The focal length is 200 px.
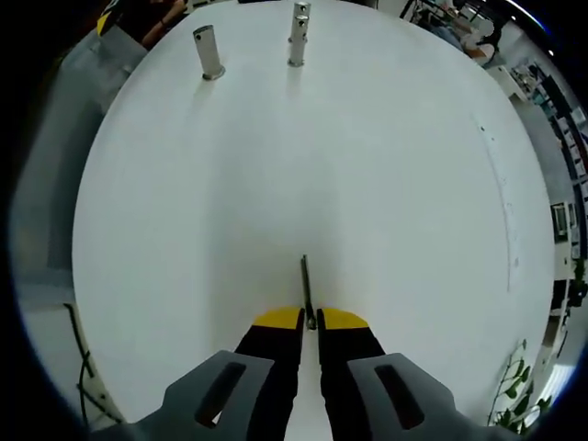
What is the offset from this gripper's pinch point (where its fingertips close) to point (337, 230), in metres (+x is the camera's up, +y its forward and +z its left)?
(0.057, 0.008, -0.019)

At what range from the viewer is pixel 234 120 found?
0.140 m

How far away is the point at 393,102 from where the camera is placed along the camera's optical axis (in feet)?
0.545

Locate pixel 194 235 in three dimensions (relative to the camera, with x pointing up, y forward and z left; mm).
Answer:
(-9, 121, 77)

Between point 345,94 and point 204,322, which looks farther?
point 345,94

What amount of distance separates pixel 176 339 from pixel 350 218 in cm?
16.2

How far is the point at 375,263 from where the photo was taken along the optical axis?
0.132m

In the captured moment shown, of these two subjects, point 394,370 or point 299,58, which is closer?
point 394,370

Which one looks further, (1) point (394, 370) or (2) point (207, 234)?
(2) point (207, 234)

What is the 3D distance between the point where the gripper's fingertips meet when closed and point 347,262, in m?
0.043

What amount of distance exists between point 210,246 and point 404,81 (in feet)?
0.947

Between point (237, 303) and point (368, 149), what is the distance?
15.5 cm

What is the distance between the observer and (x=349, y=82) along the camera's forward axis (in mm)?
164

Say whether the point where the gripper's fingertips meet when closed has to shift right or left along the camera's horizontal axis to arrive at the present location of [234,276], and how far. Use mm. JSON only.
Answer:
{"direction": "left", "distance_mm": 50}

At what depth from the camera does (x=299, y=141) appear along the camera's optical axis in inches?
5.61

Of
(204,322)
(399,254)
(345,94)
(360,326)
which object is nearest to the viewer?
(360,326)

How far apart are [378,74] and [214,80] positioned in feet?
0.622

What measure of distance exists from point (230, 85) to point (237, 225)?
5.62 inches

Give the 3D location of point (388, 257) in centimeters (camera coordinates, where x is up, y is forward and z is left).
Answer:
(-2.6, 13.4, -6.2)

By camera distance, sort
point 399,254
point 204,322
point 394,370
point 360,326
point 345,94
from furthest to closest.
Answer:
point 345,94
point 399,254
point 204,322
point 360,326
point 394,370

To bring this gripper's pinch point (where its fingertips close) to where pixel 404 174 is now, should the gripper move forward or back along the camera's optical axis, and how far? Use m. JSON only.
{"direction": "forward", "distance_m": 0.023}

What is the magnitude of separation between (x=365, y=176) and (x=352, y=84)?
0.112m

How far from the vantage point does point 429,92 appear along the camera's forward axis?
0.184 m

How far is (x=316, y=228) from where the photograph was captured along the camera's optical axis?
132 millimetres

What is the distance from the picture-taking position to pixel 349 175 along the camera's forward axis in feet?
0.465

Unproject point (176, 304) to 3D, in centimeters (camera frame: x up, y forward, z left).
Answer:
(-5.9, 11.0, 9.3)

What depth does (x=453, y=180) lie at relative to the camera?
0.515 feet
